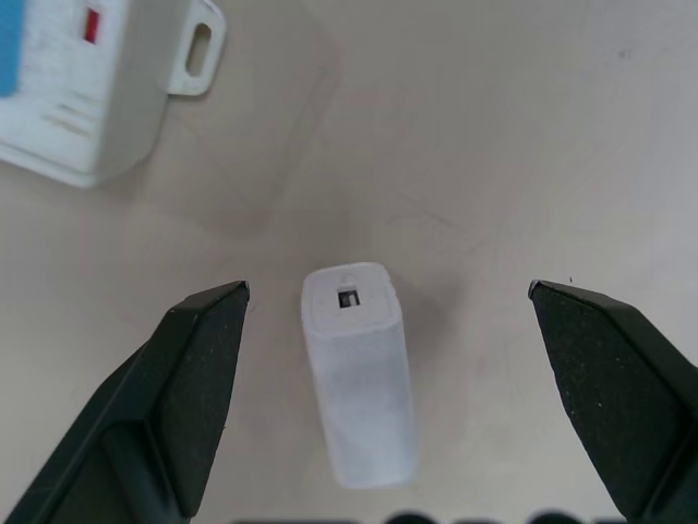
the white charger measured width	0.023 metres
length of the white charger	0.059 metres
